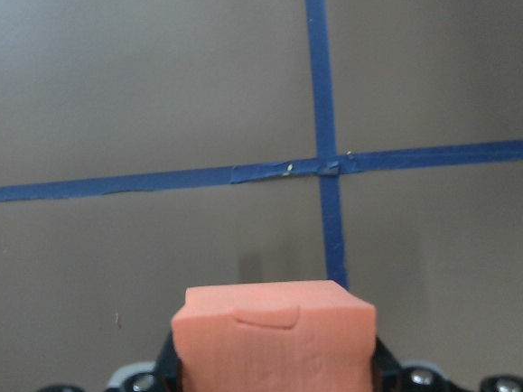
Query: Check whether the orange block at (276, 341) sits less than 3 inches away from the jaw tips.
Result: Yes
